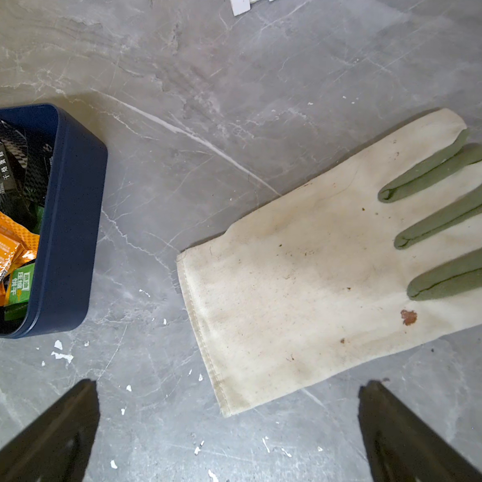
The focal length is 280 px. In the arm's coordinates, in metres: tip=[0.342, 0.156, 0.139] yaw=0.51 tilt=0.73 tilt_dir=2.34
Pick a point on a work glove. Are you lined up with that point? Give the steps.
Work glove: pixel (311, 266)
Where the gripper would land if lowered vertically: (261, 346)
Gap right in the picture ≈ 0.041 m
Gap up in the picture ≈ 0.057 m
Picture right, in the arm's axes = (cos(yaw), sin(yaw)) = (cos(0.51), sin(0.51)) = (0.873, 0.488)
Picture up, in the arm's axes = (-sin(yaw), cos(yaw)) = (-0.488, 0.873)
Move = gap right · picture right + gap up · picture up = 0.041 · (0.873, 0.488) + 0.057 · (-0.488, 0.873) = (0.008, 0.070) m
New position = tip + move = (0.342, 0.156) + (0.008, 0.070) = (0.350, 0.226) m
Distance to move = √(0.008² + 0.070²) = 0.070 m
Lined up (within 0.02 m)? 0.070 ≥ 0.02, so no
